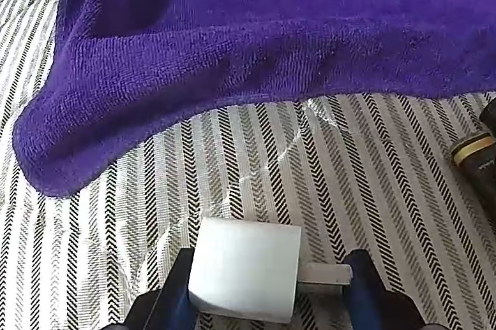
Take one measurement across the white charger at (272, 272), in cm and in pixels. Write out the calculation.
Physical size ≈ 4.4 cm
Opposite edges: (192, 262), (349, 282)
Size in pixels = sqrt((349 - 192)^2 + (282 - 262)^2) = 158 px
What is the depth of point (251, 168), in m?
0.147
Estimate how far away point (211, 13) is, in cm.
19.5
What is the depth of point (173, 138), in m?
0.155
